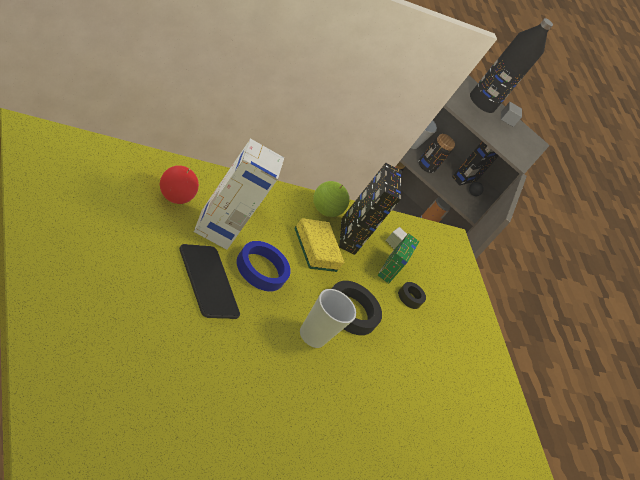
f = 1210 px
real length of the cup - 11 centimetres
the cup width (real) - 6 centimetres
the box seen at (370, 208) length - 20 centimetres
